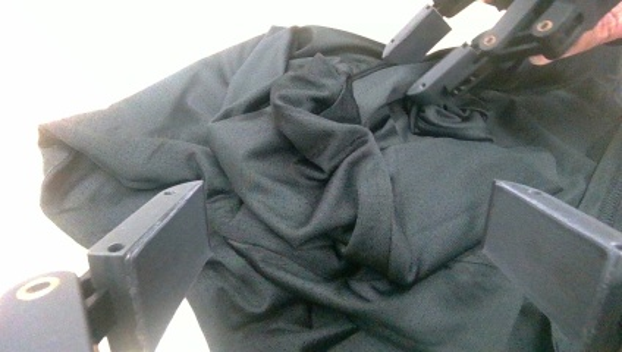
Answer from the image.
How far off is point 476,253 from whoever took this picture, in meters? 0.127 m
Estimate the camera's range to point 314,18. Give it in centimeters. 31.9 cm
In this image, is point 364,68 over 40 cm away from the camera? No
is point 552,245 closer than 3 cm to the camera No
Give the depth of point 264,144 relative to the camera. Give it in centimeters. 16.3 cm
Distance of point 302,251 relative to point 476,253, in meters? 0.070 m
